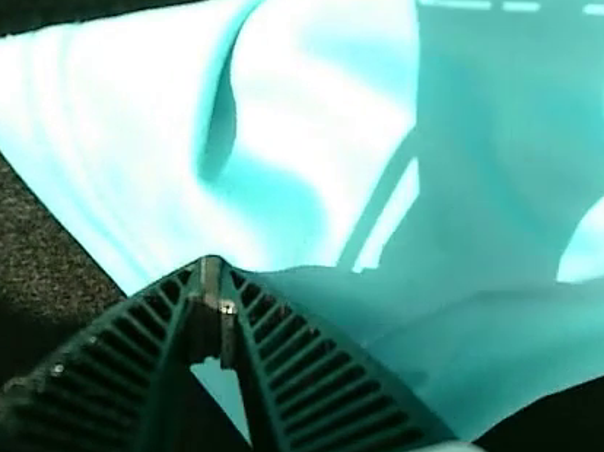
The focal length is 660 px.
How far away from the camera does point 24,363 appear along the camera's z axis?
16.8 centimetres

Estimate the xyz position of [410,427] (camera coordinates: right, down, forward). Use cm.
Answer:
(1.4, 2.6, 8.9)

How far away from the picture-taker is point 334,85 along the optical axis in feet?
0.394

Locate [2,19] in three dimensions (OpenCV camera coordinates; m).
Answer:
(-0.056, -0.038, 0.119)

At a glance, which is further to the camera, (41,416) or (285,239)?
(285,239)

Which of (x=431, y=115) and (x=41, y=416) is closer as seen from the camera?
(x=41, y=416)

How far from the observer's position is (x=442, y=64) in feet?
0.397

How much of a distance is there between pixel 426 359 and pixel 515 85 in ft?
0.196

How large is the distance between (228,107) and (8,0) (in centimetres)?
4.5

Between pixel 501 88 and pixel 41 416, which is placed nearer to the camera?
pixel 41 416

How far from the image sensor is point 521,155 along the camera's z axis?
0.433 ft

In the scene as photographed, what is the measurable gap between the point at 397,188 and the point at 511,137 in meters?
0.024

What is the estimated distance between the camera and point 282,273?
133 millimetres

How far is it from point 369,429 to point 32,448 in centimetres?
4.2

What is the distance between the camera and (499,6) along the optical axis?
0.118 metres

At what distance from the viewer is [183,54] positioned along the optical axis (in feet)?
0.376

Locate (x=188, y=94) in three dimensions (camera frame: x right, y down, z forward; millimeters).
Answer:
(-20, -24, 117)

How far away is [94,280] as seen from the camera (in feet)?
0.507

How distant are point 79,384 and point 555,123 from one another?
0.097 metres

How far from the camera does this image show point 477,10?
0.118 meters
